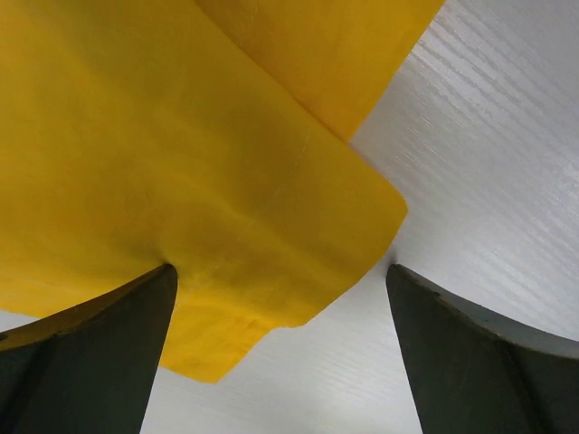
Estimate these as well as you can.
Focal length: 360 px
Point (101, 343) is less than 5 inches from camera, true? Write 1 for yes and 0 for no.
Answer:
1
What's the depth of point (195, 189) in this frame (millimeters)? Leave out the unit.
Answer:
125
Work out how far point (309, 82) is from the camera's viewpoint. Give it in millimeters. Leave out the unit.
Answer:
106
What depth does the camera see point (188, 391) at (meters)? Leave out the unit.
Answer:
0.207
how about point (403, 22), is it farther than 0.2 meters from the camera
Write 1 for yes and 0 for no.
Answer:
0
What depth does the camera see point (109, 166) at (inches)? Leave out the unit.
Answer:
4.8
